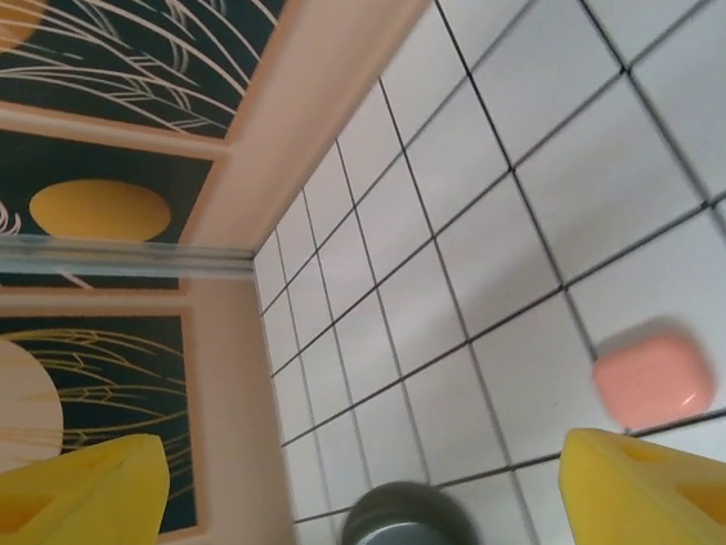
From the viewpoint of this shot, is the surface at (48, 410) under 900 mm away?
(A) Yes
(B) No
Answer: A
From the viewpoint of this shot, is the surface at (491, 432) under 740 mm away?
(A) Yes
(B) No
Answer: A
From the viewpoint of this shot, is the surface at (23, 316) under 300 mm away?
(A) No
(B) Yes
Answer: A
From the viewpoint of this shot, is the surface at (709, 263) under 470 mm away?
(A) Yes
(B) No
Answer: A
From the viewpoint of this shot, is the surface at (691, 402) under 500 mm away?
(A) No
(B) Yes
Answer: B
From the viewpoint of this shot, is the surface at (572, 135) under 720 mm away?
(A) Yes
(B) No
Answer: A
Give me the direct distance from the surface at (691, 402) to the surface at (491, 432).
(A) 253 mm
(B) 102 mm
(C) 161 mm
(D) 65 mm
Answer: C
